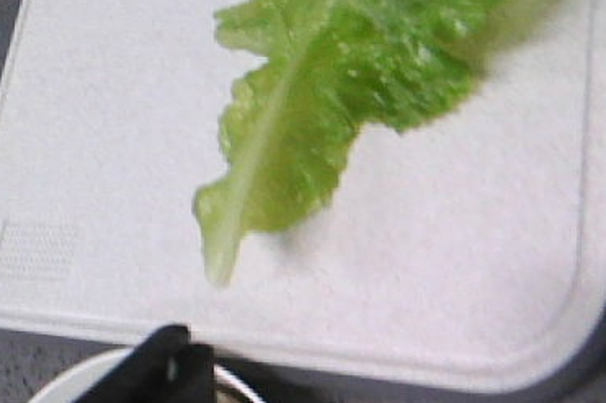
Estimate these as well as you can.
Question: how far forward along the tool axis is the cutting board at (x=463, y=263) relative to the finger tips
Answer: 0.115 m.

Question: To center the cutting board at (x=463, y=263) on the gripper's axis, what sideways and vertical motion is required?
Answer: 0.016 m to the right, 0.043 m down.

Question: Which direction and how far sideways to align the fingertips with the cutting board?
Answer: 0.016 m to the right.

